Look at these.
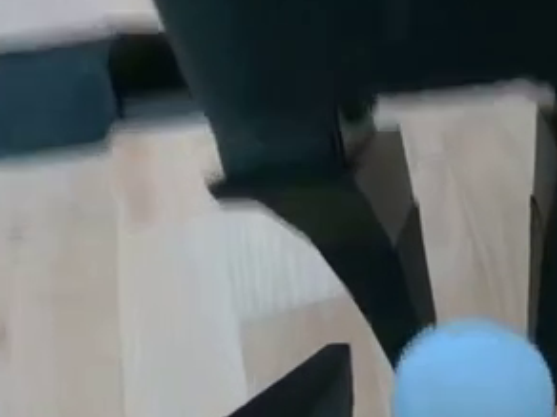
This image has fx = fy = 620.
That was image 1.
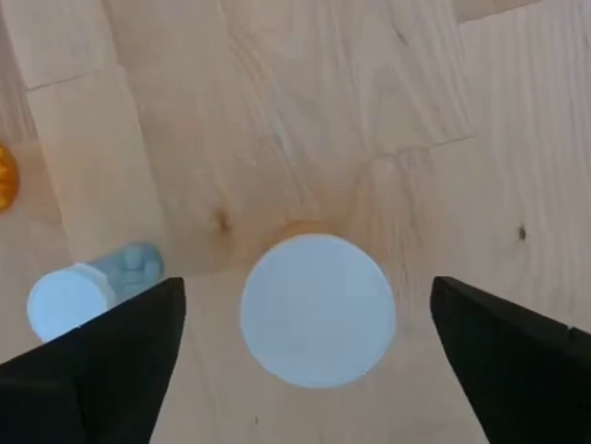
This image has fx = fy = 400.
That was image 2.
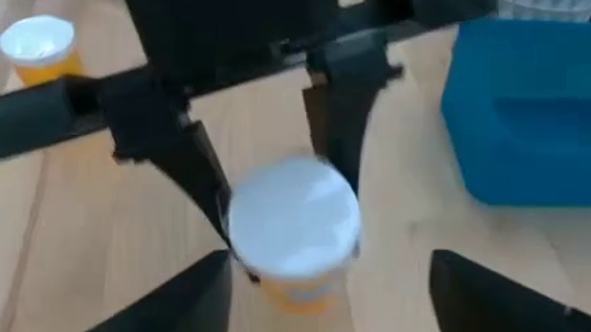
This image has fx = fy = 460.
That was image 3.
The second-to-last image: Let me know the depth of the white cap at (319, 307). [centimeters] Maybe 11.2 centimetres.
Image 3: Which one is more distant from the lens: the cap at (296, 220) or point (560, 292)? Point (560, 292) is the more distant one.
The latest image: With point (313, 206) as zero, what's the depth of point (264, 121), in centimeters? 18.8 centimetres behind.
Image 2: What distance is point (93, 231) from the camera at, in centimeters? That's 17.5 centimetres.
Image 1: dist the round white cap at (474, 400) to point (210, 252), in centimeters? The distance is about 17.5 centimetres.
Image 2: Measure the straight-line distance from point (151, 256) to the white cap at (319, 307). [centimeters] Roughly 9.1 centimetres.
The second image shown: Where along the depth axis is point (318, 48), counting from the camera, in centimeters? The camera is 16.7 centimetres from point (318, 48).
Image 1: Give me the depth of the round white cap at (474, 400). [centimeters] It's about 9.2 centimetres away.
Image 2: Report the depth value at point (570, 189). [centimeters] 17.5 centimetres from the camera.
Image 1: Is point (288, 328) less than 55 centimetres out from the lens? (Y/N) Y
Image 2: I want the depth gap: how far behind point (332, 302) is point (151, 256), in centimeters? It's 5.8 centimetres deeper.
